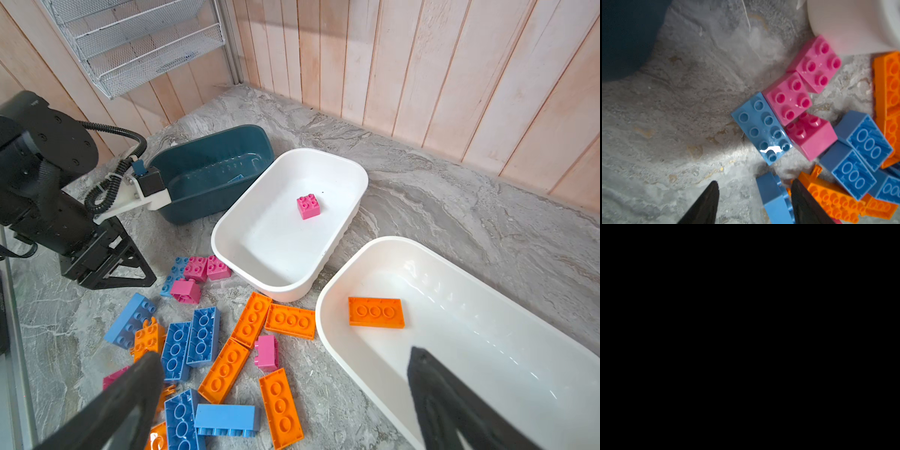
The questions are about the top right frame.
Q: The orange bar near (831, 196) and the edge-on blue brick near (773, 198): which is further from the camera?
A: the orange bar
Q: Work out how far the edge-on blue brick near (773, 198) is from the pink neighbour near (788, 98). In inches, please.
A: 3.3 inches
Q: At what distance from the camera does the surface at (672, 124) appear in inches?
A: 4.3 inches
